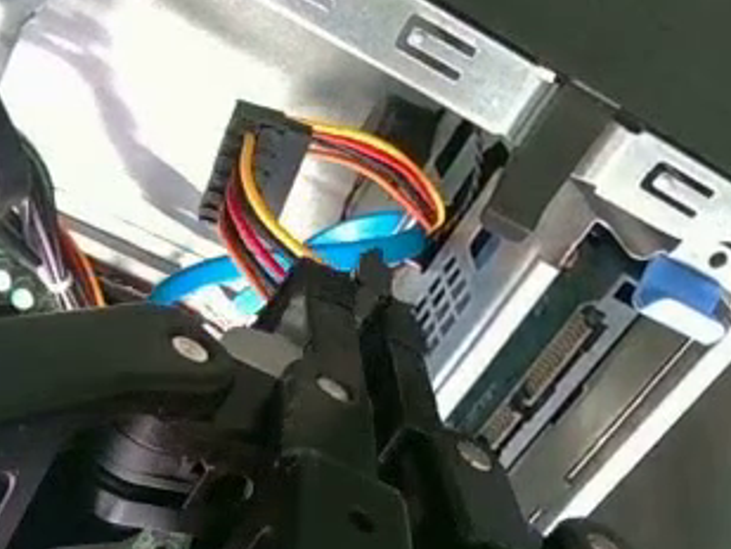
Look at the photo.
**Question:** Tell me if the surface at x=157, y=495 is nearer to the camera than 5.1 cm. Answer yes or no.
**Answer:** No

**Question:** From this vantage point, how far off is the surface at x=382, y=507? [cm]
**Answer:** 9.2

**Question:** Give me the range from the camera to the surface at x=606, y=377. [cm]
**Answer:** 19.5

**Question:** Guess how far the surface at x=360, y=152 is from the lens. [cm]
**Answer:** 21.2

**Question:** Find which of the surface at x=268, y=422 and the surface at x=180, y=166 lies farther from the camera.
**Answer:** surface at x=180, y=166

